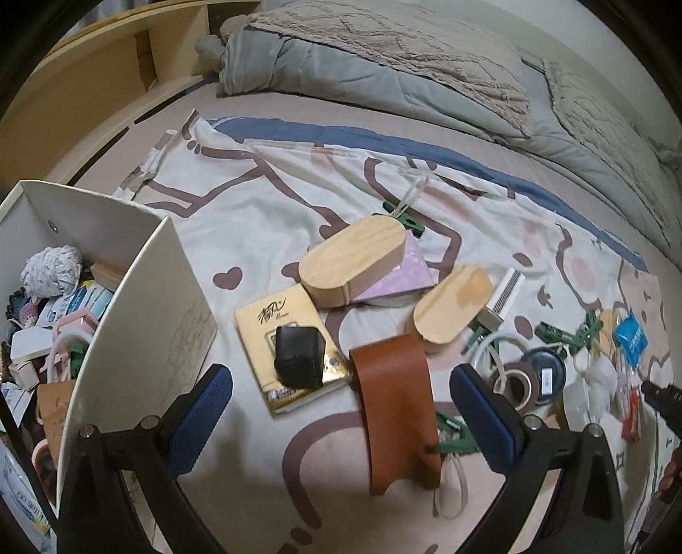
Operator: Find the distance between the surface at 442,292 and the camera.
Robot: 18.7 centimetres
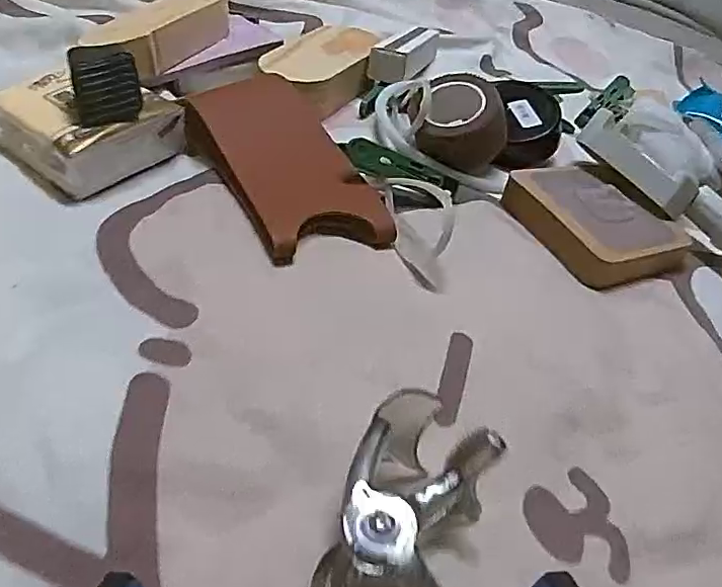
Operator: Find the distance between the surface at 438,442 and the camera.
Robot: 16.0 centimetres
